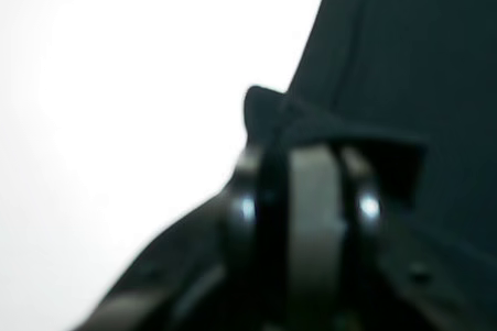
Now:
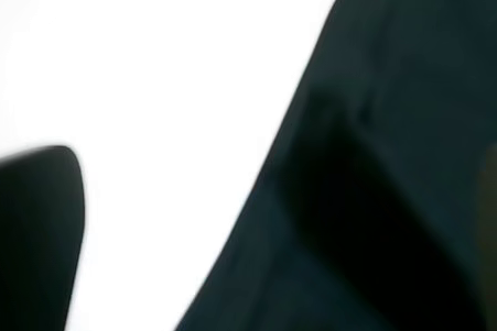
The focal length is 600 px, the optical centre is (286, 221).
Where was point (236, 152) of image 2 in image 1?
out of view
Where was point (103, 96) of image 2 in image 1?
out of view
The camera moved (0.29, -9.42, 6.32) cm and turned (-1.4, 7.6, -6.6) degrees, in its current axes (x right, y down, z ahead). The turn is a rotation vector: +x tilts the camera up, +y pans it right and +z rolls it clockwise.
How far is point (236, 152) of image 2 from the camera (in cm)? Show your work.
Same point in image 1: out of view, so can't triangulate
Estimated depth ≈ 22.3 cm
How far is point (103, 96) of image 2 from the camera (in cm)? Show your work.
Same point in image 1: out of view, so can't triangulate
Estimated depth ≈ 22.0 cm
